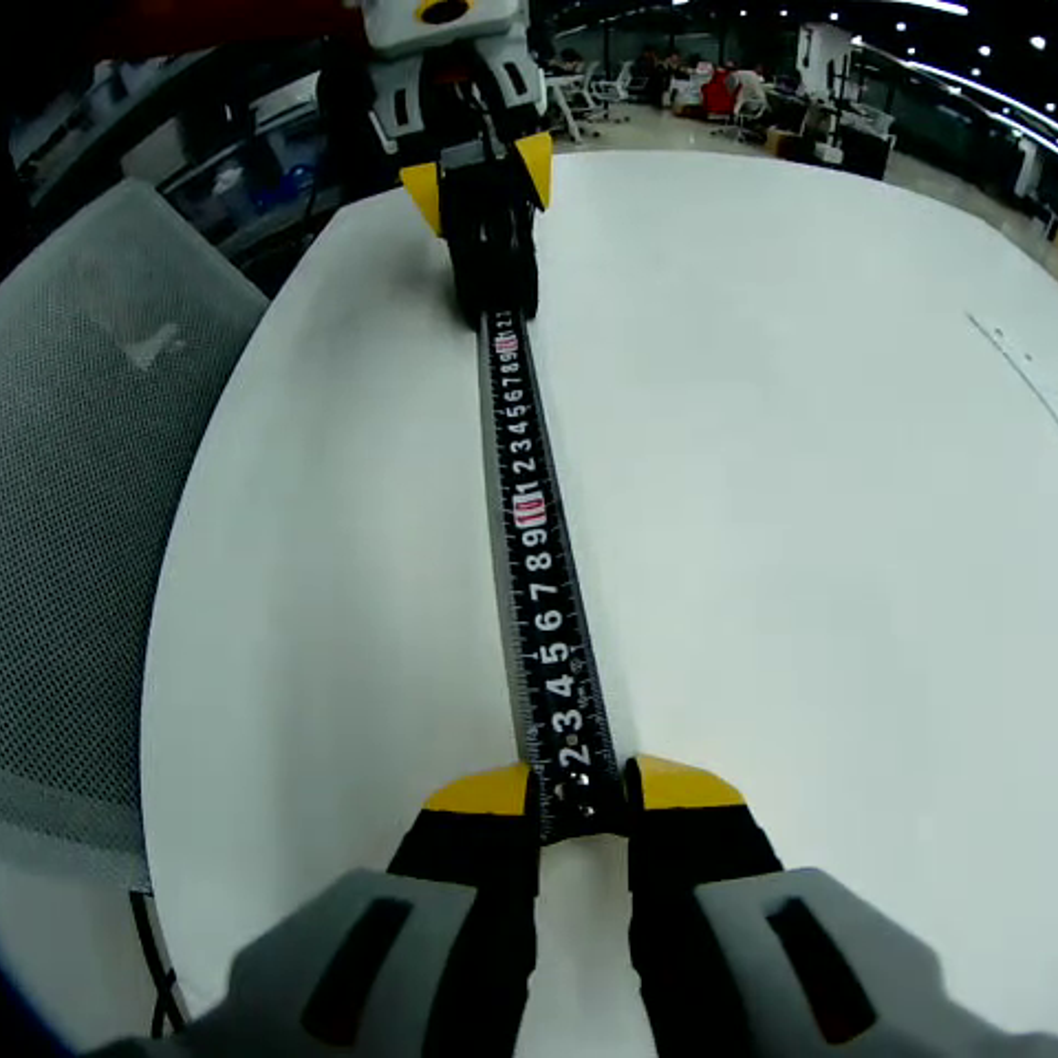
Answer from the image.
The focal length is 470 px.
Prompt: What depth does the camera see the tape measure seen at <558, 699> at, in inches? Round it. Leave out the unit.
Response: 5

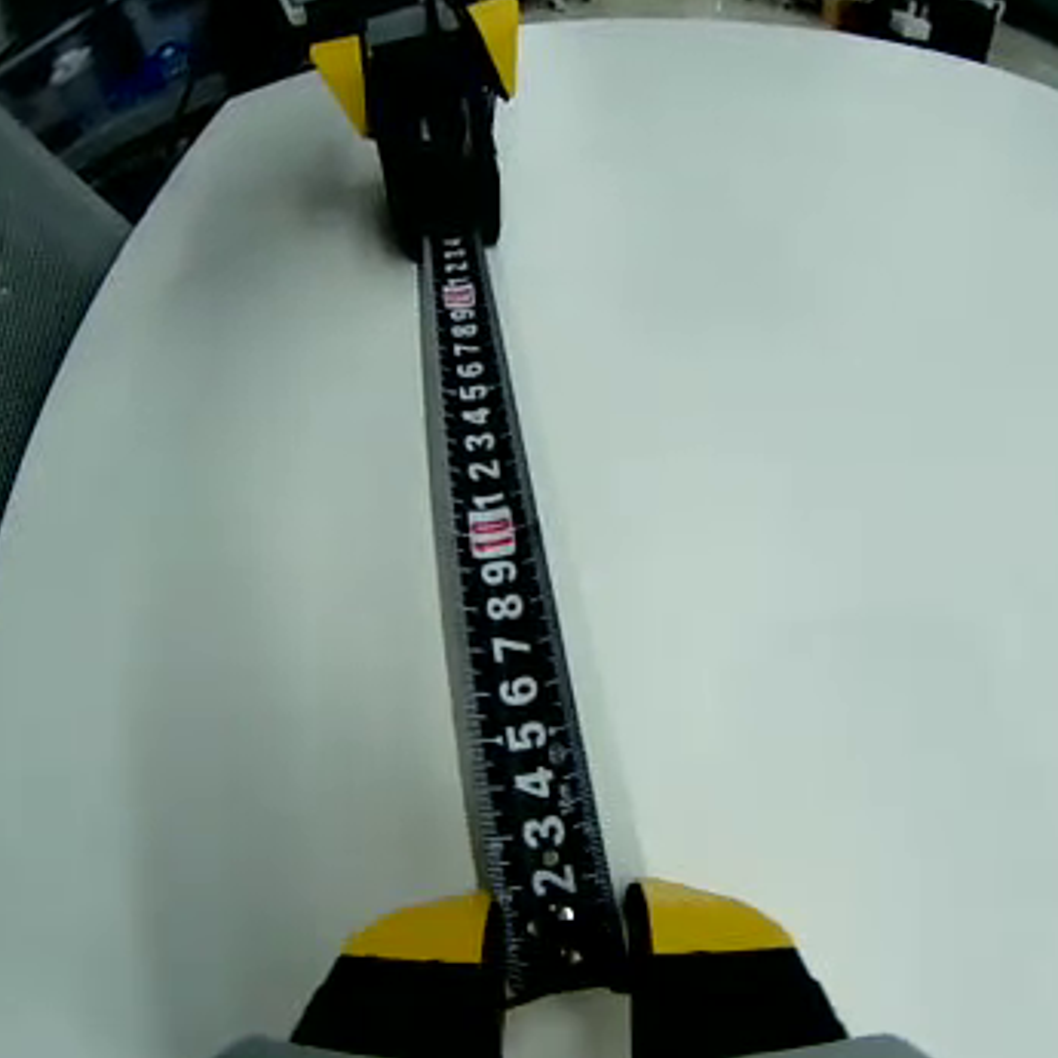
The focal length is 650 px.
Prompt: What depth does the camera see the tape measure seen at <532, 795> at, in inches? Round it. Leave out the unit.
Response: 5

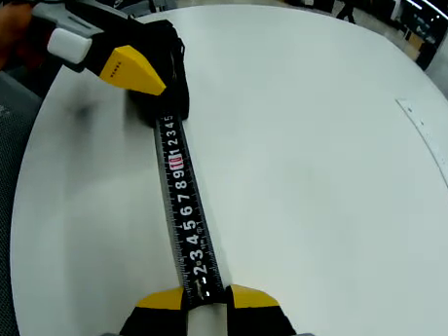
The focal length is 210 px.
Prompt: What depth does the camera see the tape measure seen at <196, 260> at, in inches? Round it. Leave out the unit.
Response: 5

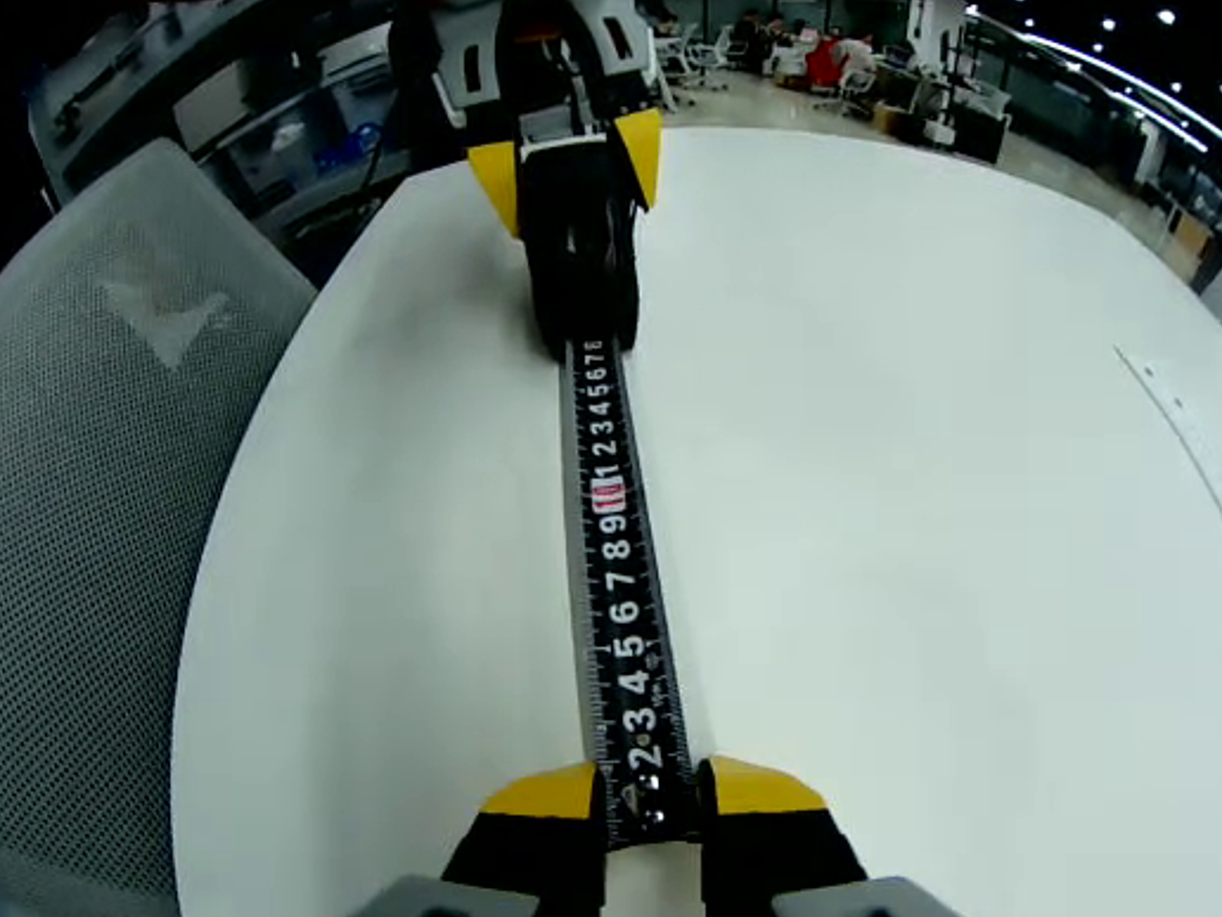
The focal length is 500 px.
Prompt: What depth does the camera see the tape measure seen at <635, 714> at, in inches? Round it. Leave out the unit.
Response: 5

